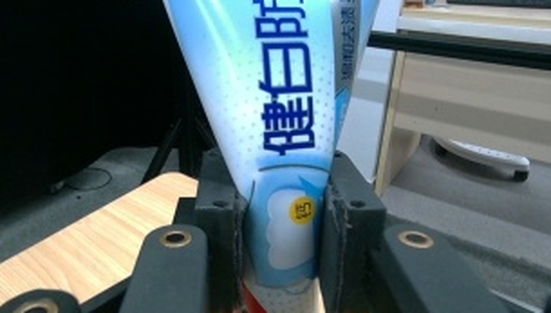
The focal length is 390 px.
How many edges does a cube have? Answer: A cube has 12 edges.
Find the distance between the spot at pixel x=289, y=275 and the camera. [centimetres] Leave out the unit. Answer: 9
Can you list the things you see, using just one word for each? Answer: Tube, gripper, table, desk, floor, tripod
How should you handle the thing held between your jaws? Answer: Gently, without squeezing too hard
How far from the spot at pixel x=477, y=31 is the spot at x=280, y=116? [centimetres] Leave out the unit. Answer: 126
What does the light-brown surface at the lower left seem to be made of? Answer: Wood or wood-look laminate
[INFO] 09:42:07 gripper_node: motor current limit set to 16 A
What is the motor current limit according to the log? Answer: The motor current limit is set to 16 A.
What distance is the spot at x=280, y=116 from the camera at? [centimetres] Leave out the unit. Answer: 8
